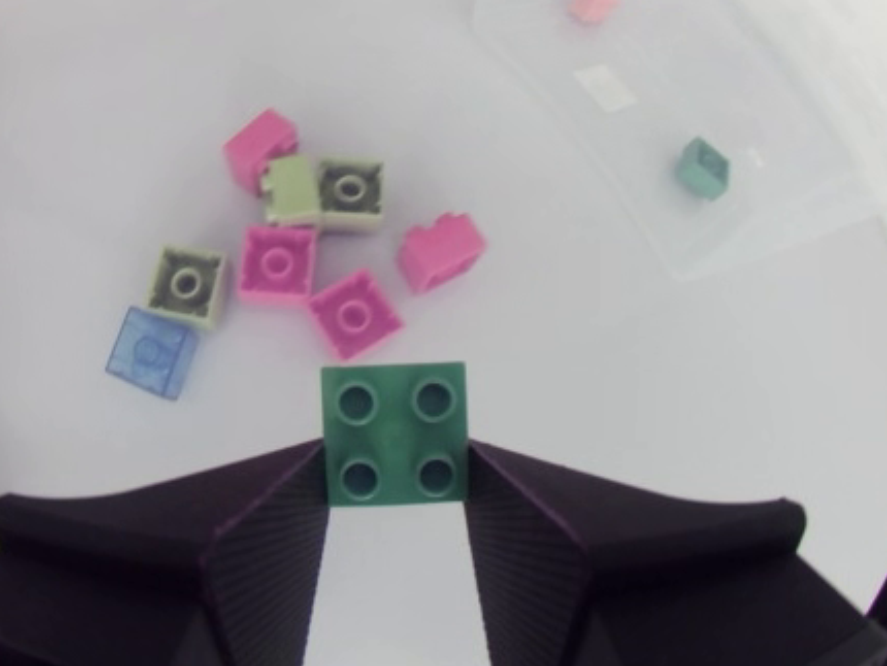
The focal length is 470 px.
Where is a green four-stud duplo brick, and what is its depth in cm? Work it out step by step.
Position in the image: (395, 438)
Endpoints: (323, 437), (468, 431)
Apparent size = sqrt((468 - 323)**2 + (437 - 431)**2) = 145 px
Physical size ~ 3.0 cm
Distance = focal length * physical size / apparent size = 470 * 3.0 / 145 = 9.7 cm
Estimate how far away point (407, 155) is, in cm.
24.3
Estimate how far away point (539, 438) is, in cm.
21.5
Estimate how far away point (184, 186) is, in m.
0.22
